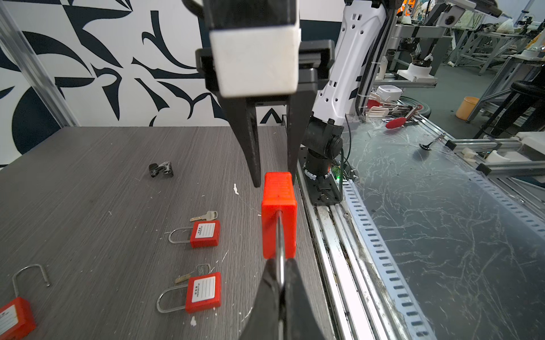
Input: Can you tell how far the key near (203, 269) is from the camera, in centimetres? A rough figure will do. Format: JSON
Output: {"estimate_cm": 31}
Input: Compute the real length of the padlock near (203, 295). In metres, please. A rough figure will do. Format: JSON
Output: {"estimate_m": 0.10}
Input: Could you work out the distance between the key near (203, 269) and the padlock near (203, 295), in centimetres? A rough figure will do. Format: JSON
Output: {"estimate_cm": 5}
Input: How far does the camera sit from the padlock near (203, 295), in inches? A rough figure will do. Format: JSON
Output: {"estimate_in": 11}
